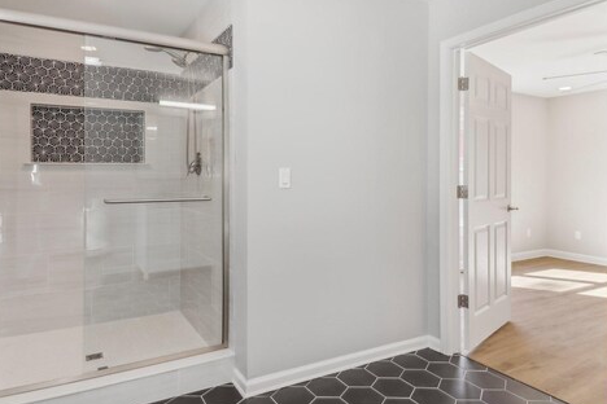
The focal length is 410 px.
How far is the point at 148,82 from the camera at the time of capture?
8.12ft

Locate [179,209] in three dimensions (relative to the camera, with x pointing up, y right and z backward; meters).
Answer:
(-0.05, -0.83, -2.68)

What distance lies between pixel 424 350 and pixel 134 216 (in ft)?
7.14

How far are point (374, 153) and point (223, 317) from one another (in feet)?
4.64

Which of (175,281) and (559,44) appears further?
(559,44)

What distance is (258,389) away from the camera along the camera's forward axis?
2.26 metres

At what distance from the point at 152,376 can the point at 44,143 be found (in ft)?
6.25

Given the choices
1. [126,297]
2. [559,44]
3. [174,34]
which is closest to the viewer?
[126,297]

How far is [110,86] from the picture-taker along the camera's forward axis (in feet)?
7.84

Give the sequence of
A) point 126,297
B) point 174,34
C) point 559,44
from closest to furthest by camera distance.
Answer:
1. point 126,297
2. point 174,34
3. point 559,44

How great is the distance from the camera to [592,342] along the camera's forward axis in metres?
3.08

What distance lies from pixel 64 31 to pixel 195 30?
121cm

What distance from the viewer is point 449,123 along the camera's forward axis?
276 centimetres

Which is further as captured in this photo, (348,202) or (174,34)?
(174,34)

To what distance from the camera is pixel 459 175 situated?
2807 millimetres

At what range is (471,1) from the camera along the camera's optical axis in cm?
260

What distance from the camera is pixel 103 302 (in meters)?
2.57

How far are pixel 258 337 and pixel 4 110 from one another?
2368 mm

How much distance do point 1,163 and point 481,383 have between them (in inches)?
135

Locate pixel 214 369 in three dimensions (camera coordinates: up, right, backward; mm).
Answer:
(-968, -515, -2330)

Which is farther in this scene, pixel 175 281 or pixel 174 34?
pixel 174 34

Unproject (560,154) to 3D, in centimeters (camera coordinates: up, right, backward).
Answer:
(72, 387, -635)

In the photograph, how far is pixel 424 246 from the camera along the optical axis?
9.60 ft
